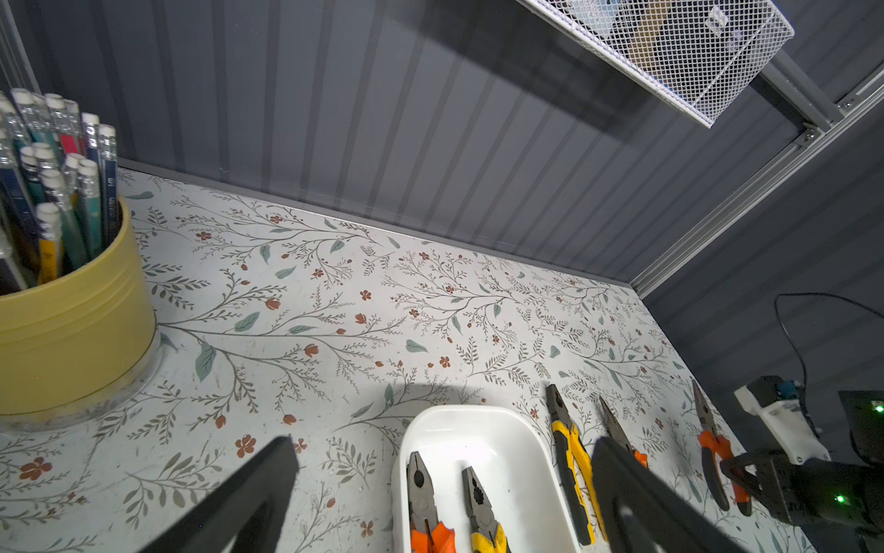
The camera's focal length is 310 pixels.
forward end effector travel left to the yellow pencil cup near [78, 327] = 0.091 m
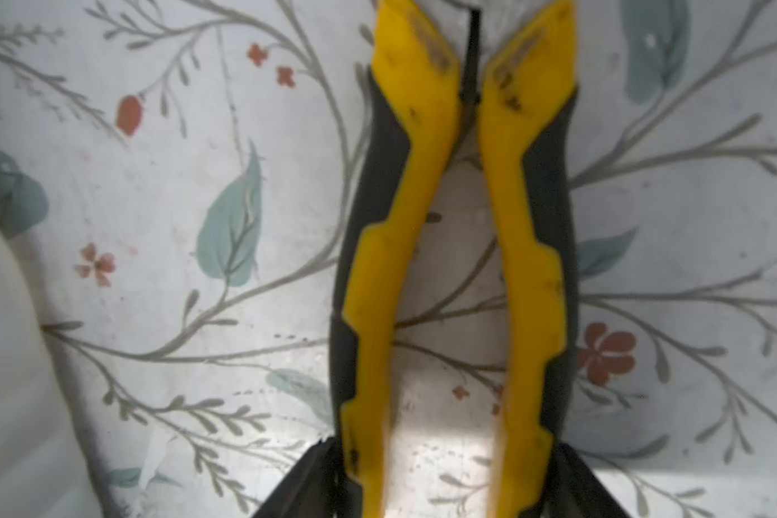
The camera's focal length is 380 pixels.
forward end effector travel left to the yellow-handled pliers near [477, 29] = 0.019 m
